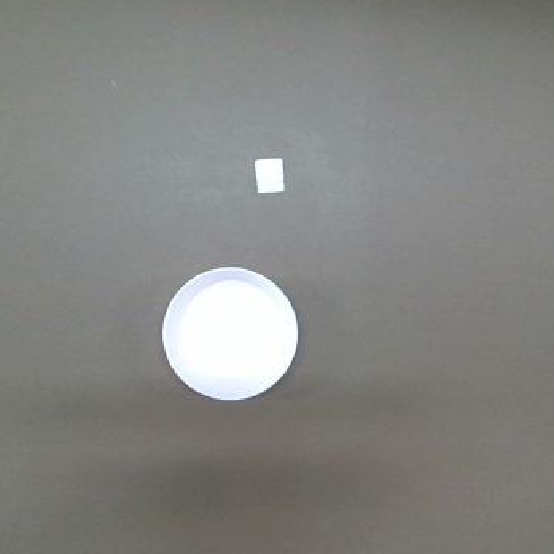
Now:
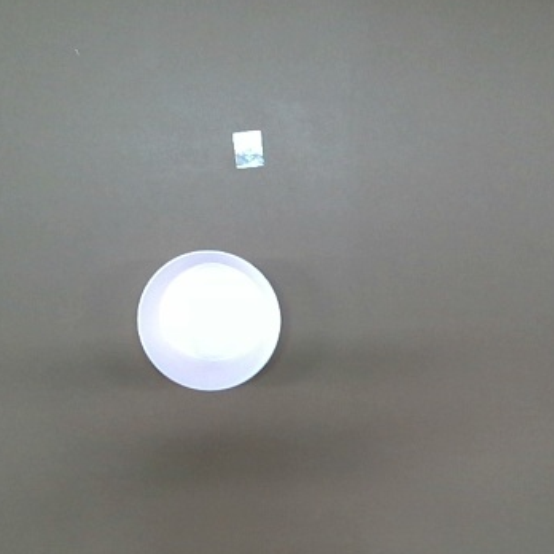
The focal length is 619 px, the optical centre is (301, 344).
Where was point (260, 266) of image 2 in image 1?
[279, 284]
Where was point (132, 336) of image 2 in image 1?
[156, 347]
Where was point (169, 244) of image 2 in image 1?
[193, 262]
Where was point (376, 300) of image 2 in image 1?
[387, 318]
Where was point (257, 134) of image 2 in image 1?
[278, 162]
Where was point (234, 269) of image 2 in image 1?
[255, 287]
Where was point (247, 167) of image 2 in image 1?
[268, 192]
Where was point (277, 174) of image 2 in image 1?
[296, 199]
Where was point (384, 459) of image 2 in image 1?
[393, 471]
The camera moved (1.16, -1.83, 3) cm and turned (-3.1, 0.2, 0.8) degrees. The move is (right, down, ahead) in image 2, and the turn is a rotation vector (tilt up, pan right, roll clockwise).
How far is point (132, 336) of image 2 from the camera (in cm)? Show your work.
In image 1: (156, 347)
Lens distortion: small
Without the rotation = (156, 347) rotated by (3.1, -0.2, -0.8) degrees = (153, 316)
Shift in x = 153 − 132 = 21 px
Pixels from centre = 153 − 301 = -148 px
Depth = (focal length × move right − pixels from centre × move ahead) ÷ shift = (619 × 1.16 − (-148) × 3) ÷ 21 = (718.04 − (-444)) ÷ 21 = 1162.04 ÷ 21 = 55.3 cm
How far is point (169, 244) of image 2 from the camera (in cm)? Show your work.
In image 1: (193, 262)
Lens distortion: small
Without the rotation = (193, 262) rotated by (3.1, -0.2, -0.8) degrees = (188, 229)
Shift in x = 188 − 169 = 19 px
Pixels from centre = 188 − 301 = -113 px
Depth = (focal length × move right − pixels from centre × move ahead) ÷ shift = (619 × 1.16 − (-113) × 3) ÷ 19 = (718.04 − (-339)) ÷ 19 = 1057.04 ÷ 19 = 55.6 cm
